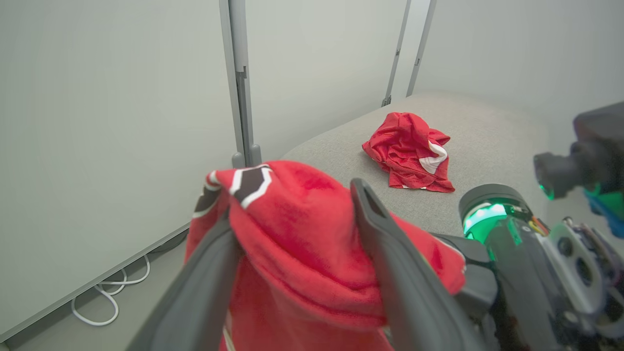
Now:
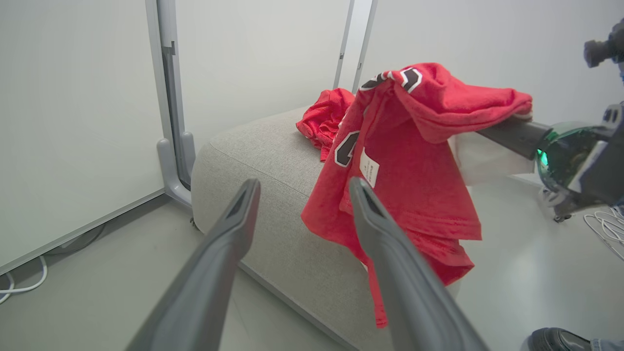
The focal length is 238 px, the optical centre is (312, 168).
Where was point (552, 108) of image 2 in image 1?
out of view
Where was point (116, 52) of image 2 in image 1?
[201, 83]
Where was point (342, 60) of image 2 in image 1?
[398, 56]
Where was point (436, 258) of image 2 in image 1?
hidden
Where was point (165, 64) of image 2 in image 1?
[238, 87]
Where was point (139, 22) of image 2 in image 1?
[218, 54]
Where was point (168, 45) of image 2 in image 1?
[241, 70]
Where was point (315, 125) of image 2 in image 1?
[383, 150]
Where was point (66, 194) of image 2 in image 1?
[164, 204]
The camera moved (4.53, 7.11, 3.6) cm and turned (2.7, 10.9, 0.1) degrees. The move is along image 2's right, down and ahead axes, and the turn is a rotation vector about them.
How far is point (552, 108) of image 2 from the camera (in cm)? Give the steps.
In image 1: out of view, so can't triangulate
Estimated depth ≈ 100.4 cm
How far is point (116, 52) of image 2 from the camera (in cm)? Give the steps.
In image 1: (201, 83)
Lens distortion: too large to triangulate
Estimated depth ≈ 51.4 cm
